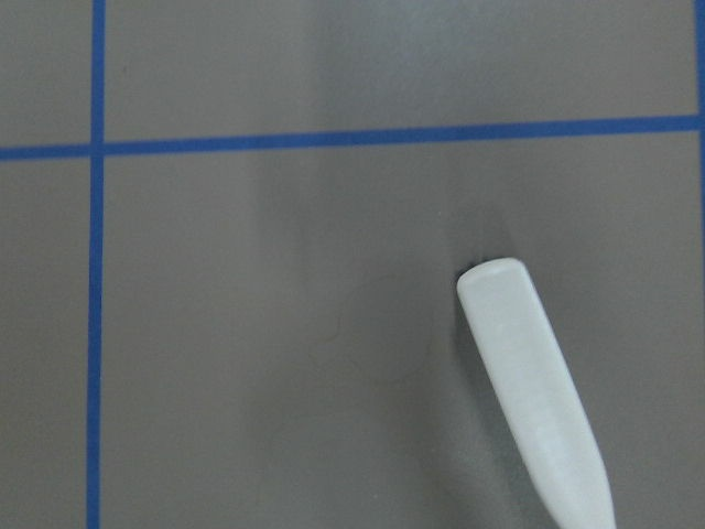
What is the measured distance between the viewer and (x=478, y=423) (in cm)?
32.2

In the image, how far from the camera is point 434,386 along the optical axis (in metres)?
0.326

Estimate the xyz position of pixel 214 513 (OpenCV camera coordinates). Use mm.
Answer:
(-94, 169, 343)

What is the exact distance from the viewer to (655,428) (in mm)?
309

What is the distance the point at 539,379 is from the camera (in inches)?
10.58

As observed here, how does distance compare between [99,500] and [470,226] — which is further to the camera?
[99,500]

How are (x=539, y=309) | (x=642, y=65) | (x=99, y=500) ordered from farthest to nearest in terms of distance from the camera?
(x=99, y=500) > (x=642, y=65) > (x=539, y=309)

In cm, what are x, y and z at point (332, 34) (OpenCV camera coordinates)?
(-1.4, -15.1, 33.6)

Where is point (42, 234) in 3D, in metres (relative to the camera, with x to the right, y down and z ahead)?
(-0.220, -0.020, 0.360)

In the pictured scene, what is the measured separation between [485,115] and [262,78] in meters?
0.149

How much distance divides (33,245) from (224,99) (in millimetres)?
171

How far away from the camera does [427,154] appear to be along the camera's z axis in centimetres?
32.8

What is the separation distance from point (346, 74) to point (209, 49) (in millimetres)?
96

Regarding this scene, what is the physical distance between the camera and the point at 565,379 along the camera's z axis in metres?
0.269

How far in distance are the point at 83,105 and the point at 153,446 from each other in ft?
0.798

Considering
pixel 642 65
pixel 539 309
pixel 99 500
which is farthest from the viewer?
pixel 99 500

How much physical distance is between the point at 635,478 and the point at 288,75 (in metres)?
0.337

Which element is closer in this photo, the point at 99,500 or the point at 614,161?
the point at 614,161

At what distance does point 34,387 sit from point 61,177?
14.9 cm

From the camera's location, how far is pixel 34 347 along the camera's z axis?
36.0 centimetres

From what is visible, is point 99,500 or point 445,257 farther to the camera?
point 99,500

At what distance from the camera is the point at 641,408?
31.1 centimetres

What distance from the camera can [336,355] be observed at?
334 millimetres
